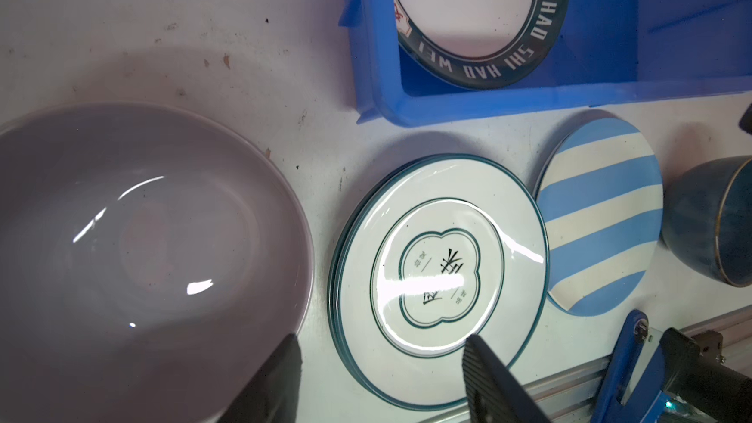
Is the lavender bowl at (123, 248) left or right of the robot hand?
Left, no doubt.

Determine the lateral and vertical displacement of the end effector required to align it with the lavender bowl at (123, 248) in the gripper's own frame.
It's 16.3 centimetres left and 2.7 centimetres down.

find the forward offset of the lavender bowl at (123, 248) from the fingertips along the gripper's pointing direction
About 8.9 centimetres along the axis.

